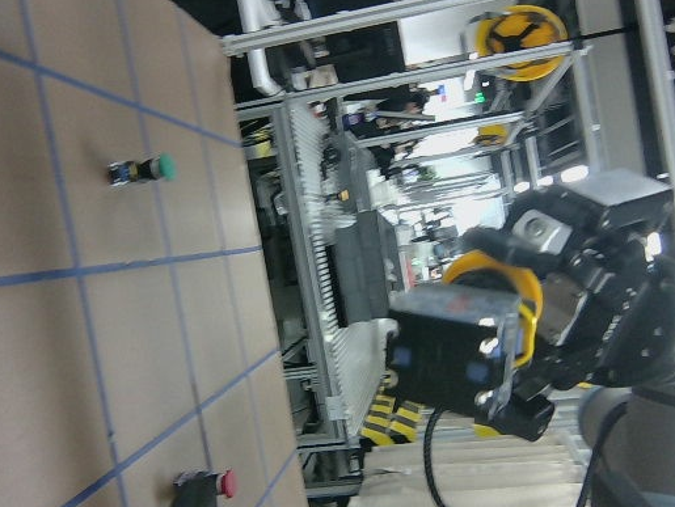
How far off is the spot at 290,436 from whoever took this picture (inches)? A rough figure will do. 56 inches
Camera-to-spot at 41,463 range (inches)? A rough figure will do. 24 inches
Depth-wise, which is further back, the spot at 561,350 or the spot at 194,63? The spot at 194,63
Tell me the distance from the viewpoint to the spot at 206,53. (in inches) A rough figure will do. 50 inches
